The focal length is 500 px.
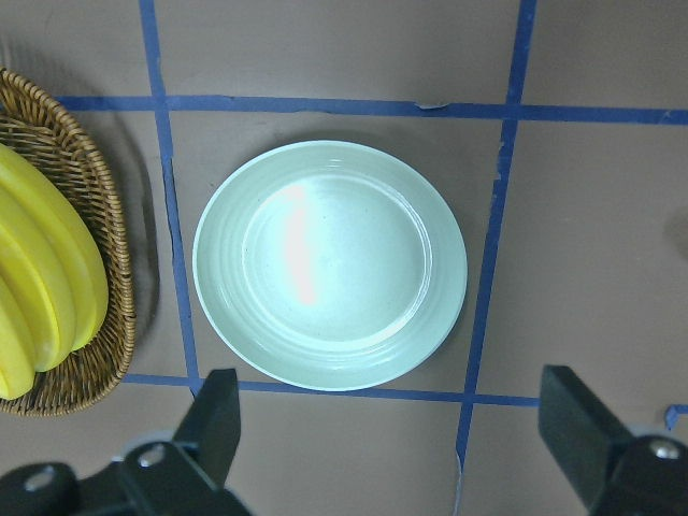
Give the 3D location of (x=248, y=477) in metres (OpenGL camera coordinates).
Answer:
(-0.099, -0.212, -0.480)

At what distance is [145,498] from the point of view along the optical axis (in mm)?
86

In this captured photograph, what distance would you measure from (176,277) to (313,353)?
12.3 cm

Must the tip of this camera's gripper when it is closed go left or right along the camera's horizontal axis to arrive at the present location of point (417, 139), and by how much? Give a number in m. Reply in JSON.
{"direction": "right", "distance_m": 0.033}

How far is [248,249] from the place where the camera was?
0.37 meters

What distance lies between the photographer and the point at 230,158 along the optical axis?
0.36 m

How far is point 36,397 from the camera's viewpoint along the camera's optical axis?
418 mm

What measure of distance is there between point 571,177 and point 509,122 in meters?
0.06

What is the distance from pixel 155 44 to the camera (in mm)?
329

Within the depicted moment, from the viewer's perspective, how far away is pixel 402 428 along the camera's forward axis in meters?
0.44

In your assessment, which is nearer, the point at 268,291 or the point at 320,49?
the point at 320,49

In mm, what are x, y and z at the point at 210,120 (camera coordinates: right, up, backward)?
(-98, 94, -346)

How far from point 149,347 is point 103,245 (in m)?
0.10

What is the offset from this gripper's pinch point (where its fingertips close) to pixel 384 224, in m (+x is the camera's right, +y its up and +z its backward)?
(0.011, 0.062, -0.202)

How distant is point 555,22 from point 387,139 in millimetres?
125

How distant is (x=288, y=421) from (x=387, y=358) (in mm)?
121

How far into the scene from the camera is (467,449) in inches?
17.69

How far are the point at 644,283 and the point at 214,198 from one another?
31.9cm

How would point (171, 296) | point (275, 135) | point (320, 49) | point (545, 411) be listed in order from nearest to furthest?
point (545, 411) < point (320, 49) < point (275, 135) < point (171, 296)

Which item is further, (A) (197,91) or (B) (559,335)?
(B) (559,335)

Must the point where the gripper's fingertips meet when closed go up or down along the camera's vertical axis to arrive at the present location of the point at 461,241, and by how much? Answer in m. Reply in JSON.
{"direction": "up", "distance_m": 0.049}

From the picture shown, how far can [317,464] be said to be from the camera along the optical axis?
0.47m

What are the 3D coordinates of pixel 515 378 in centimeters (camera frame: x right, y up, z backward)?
(13.5, -10.1, -41.5)

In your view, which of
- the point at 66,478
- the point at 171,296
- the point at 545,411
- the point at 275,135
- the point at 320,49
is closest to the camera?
the point at 66,478

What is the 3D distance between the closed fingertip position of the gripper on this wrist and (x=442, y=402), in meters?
0.29

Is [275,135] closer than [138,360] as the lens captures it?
Yes

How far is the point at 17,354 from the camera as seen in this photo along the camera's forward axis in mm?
307
